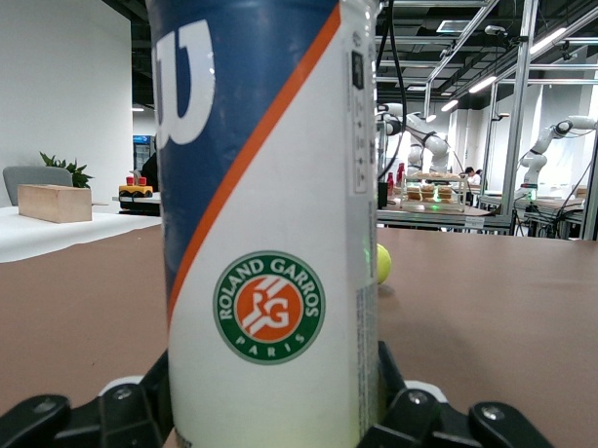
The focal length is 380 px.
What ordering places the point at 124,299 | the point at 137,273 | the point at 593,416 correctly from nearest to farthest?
1. the point at 593,416
2. the point at 124,299
3. the point at 137,273

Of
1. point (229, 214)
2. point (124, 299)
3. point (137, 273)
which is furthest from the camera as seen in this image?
point (137, 273)

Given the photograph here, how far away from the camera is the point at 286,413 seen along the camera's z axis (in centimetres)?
9.8

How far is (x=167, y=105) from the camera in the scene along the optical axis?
0.099 m

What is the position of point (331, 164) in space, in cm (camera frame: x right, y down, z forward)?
(0.8, -1.5, 9.6)

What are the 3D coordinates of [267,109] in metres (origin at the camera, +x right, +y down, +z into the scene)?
(-0.007, -0.027, 0.090)

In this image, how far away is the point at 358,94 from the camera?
0.099m

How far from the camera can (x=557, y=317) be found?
1.460ft

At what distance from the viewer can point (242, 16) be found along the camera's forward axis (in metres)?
0.087

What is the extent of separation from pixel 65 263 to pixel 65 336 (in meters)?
0.306

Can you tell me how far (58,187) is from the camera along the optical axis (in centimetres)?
108.0

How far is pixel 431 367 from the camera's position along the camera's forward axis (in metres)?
0.315

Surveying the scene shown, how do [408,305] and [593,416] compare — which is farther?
[408,305]

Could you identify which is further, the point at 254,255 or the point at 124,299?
the point at 124,299

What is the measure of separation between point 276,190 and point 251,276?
0.88 inches

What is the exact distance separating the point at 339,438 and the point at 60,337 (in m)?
0.337

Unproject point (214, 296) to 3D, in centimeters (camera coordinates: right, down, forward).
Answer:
(-2.2, 1.9, 9.8)

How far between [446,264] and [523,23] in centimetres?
148.9

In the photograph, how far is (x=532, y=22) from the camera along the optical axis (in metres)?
1.596

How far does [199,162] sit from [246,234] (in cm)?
2.2

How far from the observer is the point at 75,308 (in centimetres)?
41.8

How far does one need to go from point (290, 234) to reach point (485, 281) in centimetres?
58.5

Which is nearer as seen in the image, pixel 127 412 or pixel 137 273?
pixel 127 412
